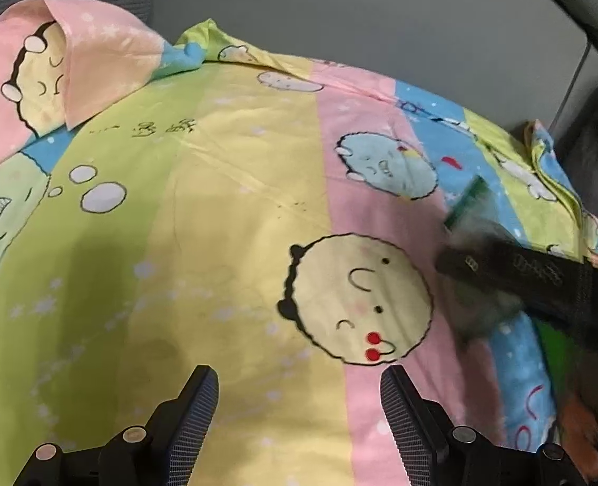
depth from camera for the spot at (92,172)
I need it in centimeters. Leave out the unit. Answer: 21.4
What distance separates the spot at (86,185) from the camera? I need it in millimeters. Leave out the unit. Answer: 204
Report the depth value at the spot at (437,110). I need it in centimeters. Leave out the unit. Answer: 41.0
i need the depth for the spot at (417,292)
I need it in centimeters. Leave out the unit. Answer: 21.1
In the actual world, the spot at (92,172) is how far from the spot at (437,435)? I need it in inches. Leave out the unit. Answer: 10.5
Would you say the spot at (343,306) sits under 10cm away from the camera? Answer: No
